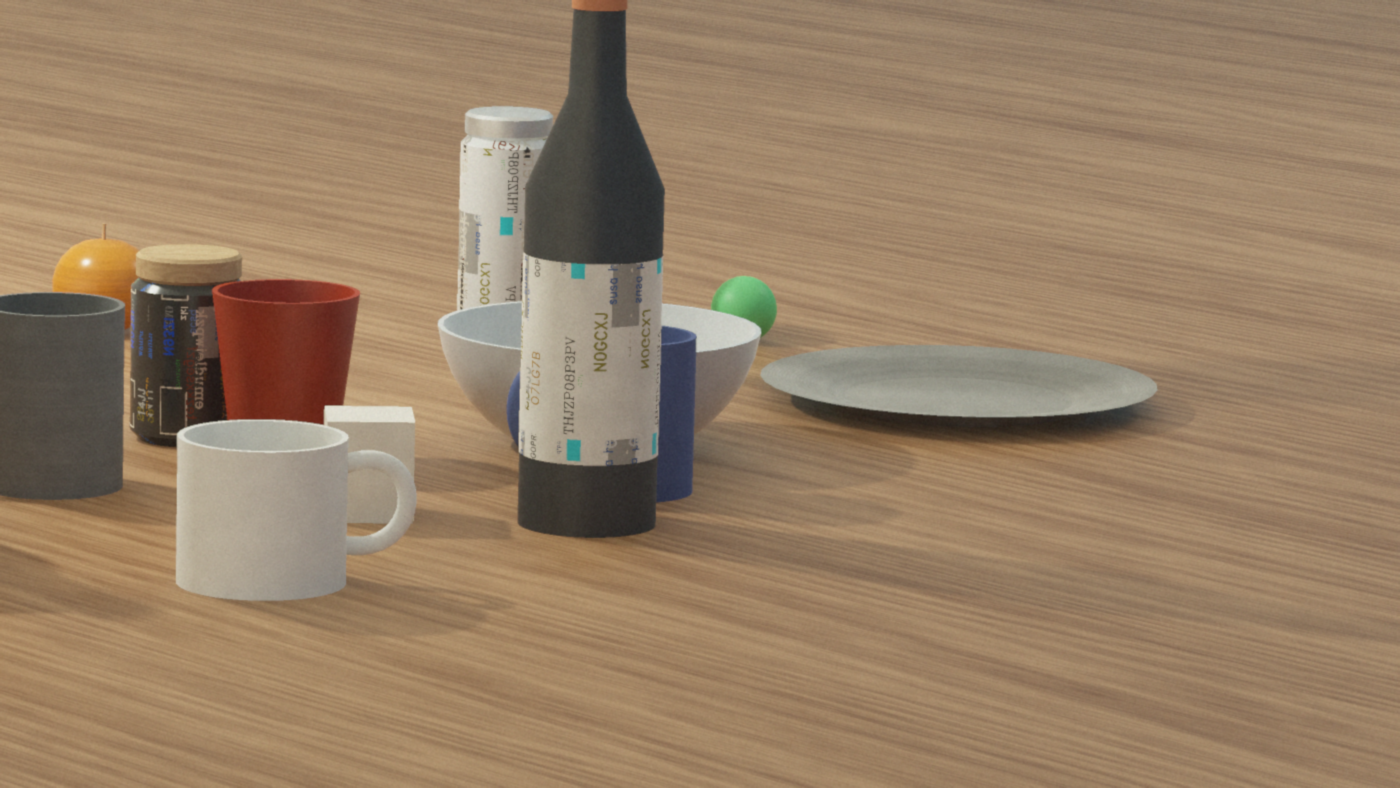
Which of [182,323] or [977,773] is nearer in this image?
[977,773]

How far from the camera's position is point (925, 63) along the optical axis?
5220 millimetres

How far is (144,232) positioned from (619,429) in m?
1.07

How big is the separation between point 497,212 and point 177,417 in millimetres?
411

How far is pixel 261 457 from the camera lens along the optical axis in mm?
2963

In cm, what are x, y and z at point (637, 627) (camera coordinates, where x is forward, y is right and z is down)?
(294.0, -3.2, 11.8)

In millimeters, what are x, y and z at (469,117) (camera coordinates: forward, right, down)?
(3717, -147, -177)

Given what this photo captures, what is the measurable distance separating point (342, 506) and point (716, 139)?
172.9 centimetres

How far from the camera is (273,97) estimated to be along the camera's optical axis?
4.87 meters

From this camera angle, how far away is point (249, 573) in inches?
117.08

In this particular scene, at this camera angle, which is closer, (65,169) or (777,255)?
(777,255)

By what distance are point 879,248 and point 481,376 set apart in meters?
0.87

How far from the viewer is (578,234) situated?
3.12m

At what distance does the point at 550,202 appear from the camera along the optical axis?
3.13m

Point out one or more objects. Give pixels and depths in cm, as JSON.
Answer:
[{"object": "bottle", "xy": [592, 303], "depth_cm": 312.9}, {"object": "jar", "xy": [177, 339], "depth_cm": 335.1}]

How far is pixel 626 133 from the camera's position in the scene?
313.3 centimetres

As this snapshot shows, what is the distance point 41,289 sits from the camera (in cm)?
389.3
